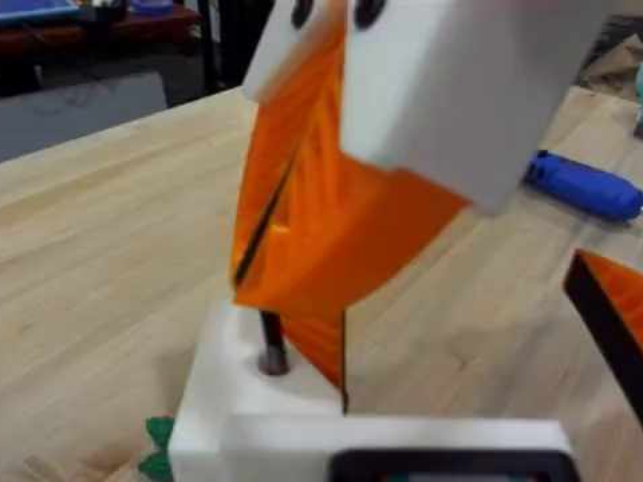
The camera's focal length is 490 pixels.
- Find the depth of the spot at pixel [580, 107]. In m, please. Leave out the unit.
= 0.785
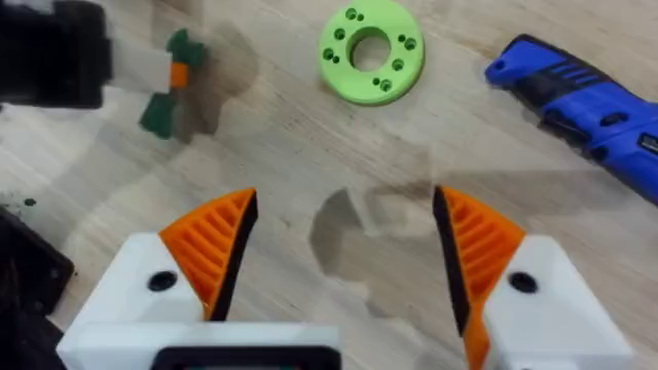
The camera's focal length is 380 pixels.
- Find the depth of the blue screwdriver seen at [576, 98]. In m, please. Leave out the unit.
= 0.260
